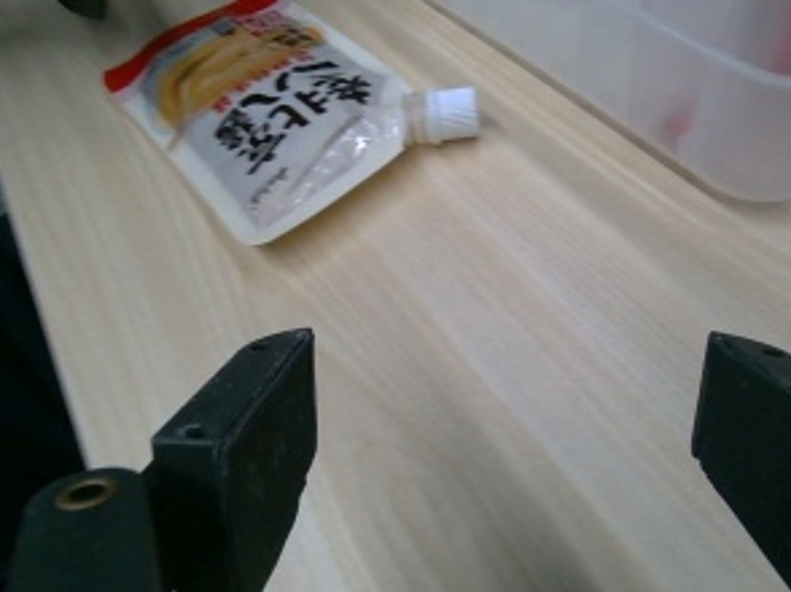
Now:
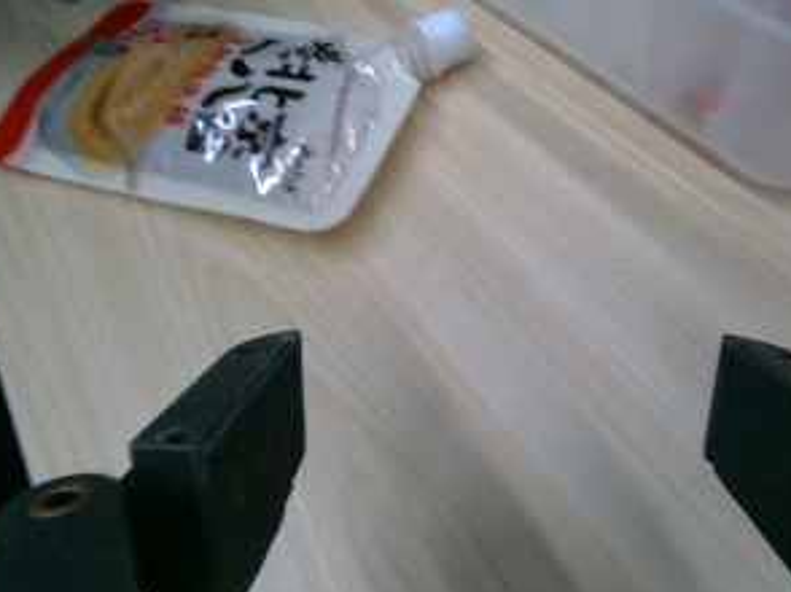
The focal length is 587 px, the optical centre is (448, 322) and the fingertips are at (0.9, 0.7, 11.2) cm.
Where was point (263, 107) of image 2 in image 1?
[275, 123]
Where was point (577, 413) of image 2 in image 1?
[566, 393]
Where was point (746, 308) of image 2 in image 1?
[715, 303]
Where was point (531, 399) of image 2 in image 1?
[527, 382]
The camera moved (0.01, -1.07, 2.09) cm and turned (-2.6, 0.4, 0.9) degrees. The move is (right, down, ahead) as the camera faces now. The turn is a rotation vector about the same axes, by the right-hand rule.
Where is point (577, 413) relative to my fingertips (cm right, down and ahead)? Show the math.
In image 1: (566, 393)
Lens distortion: small
Corrected for the turn = (566, 393) rotated by (2.6, -0.4, -0.9) degrees = (562, 364)
Parallax in y = 364 − 413 = -49 px
Pixels from centre = 364 − 322 = 42 px
Depth = (focal length × move down − pixels from centre × move ahead) ÷ parallax = (587 × (-1.07) − 42 × 2.09) ÷ (-49) = (-628.09 − 87.78) ÷ (-49) = -715.87 ÷ (-49) = 14.6 cm
Right of the camera = (x − centre x) × depth ÷ focal length = (577 − 448) × 14.6 ÷ 587 = 3.2 cm
Down from the camera = (y − centre y) × depth ÷ focal length = (413 − 322) × 14.6 ÷ 587 = 2.3 cm
From the fingertips = (right, down, depth) − fingertips = (3.2, 2.3, 14.6) − (0.9, 0.7, 11.2) = (2.3, 1.6, 3.4) cm
Between the fingers? no
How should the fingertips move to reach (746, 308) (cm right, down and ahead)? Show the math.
In image 1: (715, 303)
Lens distortion: small
Corrected for the turn = (715, 303) rotated by (2.6, -0.4, -0.9) degrees = (710, 272)
Parallax in x = 710 − 746 = -36 px
Pixels from centre = 710 − 448 = 262 px
Depth = (focal length × move right − pixels from centre × move ahead) ÷ parallax = (587 × 0.01 − 262 × 2.09) ÷ (-36) = (5.87 − 547.58) ÷ (-36) = -541.71 ÷ (-36) = 15.0 cm
Right of the camera = (x − centre x) × depth ÷ focal length = (746 − 448) × 15.0 ÷ 587 = 7.6 cm
Down from the camera = (y − centre y) × depth ÷ focal length = (308 − 322) × 15.0 ÷ 587 = -0.4 cm
From the fingertips = (right, down, depth) − fingertips = (7.6, -0.4, 15.0) − (0.9, 0.7, 11.2) = (6.7, -1.1, 3.8) cm
Between the fingers? no
